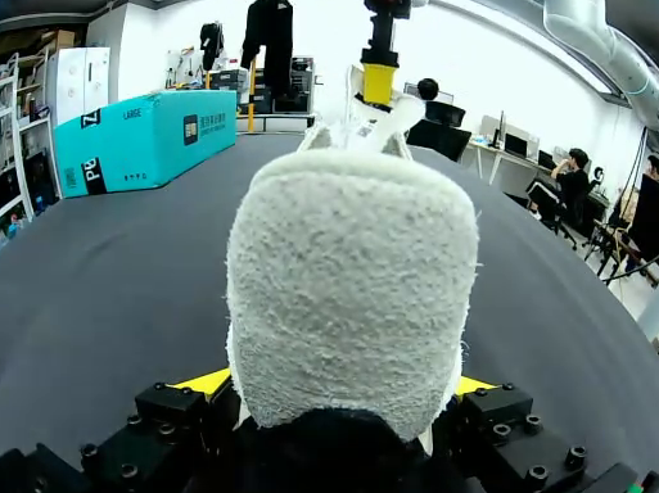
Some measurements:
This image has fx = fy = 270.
- point column 433, row 91 → point column 428, row 116 length (m): 0.41
- point column 170, row 367 observed depth (m): 0.12
- spatial distance point column 170, row 367 to point column 527, row 113 (m): 4.28
